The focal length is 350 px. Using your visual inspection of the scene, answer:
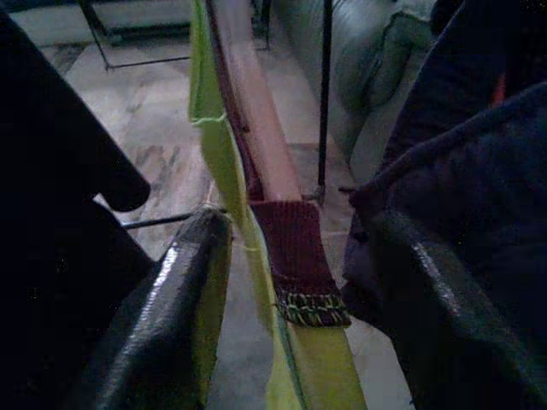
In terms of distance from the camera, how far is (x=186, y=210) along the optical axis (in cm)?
92.7

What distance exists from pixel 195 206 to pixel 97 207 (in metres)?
0.487

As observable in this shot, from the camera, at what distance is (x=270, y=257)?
0.089m

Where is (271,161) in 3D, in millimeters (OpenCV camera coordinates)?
(0, -11, 102)

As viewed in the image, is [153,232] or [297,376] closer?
[297,376]

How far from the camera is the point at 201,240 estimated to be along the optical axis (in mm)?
79

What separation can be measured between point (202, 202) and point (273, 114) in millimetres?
850

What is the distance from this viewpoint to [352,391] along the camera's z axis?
81mm

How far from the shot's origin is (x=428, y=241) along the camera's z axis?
0.247 feet

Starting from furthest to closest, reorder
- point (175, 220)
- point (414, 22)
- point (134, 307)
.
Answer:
point (175, 220), point (414, 22), point (134, 307)

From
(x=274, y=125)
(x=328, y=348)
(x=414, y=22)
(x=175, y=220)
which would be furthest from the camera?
(x=175, y=220)

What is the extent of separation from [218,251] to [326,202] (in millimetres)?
855

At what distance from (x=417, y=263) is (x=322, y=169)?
845mm

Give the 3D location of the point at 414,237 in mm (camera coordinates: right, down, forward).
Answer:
(32, 9, 77)

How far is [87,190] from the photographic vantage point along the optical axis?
16.05 inches

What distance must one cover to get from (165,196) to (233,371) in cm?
49.4

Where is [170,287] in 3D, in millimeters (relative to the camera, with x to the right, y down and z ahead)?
(-19, 16, 64)

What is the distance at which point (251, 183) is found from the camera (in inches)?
3.94

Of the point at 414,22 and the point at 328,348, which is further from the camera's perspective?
the point at 414,22

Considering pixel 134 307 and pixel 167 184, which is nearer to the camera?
pixel 134 307

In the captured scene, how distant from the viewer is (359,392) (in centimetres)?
8.2

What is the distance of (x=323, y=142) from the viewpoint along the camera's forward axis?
0.871 meters
